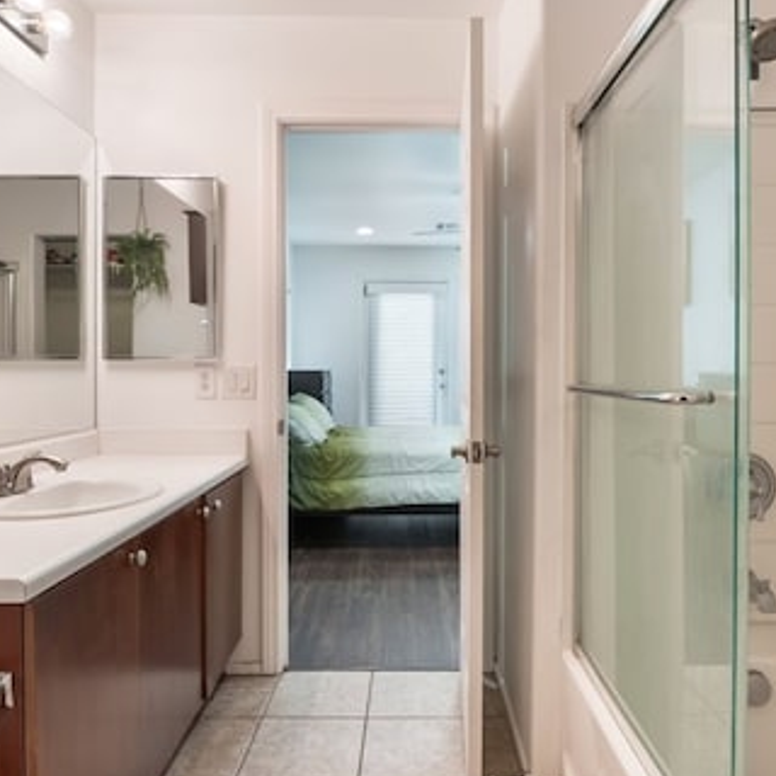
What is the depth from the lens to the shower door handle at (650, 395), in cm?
114.0
